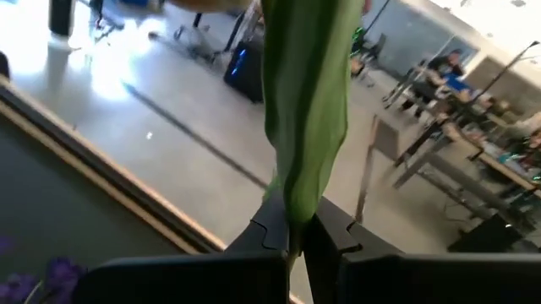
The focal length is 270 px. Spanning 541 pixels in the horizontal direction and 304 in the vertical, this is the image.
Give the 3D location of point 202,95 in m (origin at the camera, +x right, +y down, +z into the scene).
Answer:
(-0.720, -0.568, 2.699)

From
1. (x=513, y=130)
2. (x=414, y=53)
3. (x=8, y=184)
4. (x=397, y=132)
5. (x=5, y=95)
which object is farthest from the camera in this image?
(x=397, y=132)

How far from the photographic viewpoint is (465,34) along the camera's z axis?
382.4 cm

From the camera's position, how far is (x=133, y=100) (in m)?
2.123

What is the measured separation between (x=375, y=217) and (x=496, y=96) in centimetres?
270.3

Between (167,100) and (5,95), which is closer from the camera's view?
(5,95)

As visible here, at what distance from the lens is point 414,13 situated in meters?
4.001

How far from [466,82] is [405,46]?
1.015 m

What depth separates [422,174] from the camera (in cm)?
365.5

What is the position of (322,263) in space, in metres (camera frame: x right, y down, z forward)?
(0.012, 0.029, 0.071)

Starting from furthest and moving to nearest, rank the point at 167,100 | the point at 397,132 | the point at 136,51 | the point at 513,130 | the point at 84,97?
the point at 397,132 → the point at 513,130 → the point at 136,51 → the point at 167,100 → the point at 84,97

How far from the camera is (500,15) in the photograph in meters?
3.588

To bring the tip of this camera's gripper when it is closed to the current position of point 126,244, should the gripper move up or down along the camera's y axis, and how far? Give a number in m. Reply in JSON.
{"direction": "down", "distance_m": 0.119}

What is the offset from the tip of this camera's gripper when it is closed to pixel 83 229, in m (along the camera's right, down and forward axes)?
(-0.289, 0.093, 0.284)

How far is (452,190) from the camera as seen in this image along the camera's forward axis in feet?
11.658

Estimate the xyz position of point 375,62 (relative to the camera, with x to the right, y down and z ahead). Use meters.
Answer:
(1.641, -1.471, 4.478)

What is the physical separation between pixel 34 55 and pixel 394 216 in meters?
3.337

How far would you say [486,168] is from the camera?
3.255 metres

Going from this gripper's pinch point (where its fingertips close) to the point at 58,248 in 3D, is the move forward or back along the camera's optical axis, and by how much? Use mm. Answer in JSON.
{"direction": "forward", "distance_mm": 251}

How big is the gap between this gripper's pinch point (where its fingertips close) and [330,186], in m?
2.559

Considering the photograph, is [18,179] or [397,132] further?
[397,132]

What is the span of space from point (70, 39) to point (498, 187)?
4.654 meters

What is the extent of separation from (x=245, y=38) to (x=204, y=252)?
2810 mm

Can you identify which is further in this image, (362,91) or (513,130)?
(362,91)

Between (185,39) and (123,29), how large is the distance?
738mm

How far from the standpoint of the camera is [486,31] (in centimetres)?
369.5

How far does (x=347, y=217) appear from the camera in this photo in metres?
0.078
